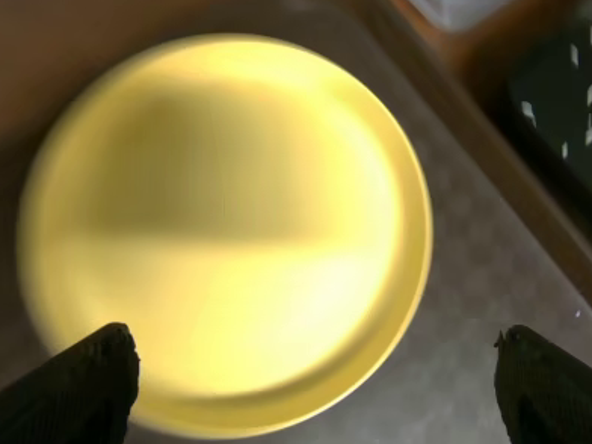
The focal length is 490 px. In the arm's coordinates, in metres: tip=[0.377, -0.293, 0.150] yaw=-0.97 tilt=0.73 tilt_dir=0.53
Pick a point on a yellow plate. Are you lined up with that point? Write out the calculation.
Yellow plate: pixel (224, 227)
Going straight down, the gripper lands at: (287, 331)
Offset right in the image ≈ -0.032 m
Offset up in the image ≈ 0.050 m
Image right, in the arm's axes = (cos(yaw), sin(yaw)) = (cos(-0.97), sin(-0.97)) = (0.565, -0.825)
Image up, in the arm's axes = (-sin(yaw), cos(yaw)) = (0.825, 0.565)
Move = offset right × image right + offset up × image up = -0.032 × (0.565, -0.825) + 0.050 × (0.825, 0.565) = (0.023, 0.055) m
New position = tip + move = (0.377, -0.293) + (0.023, 0.055) = (0.400, -0.238) m
Distance to move = √(0.023² + 0.055²) = 0.060 m
Lined up (within 0.02 m)? 0.060 ≥ 0.02, so no
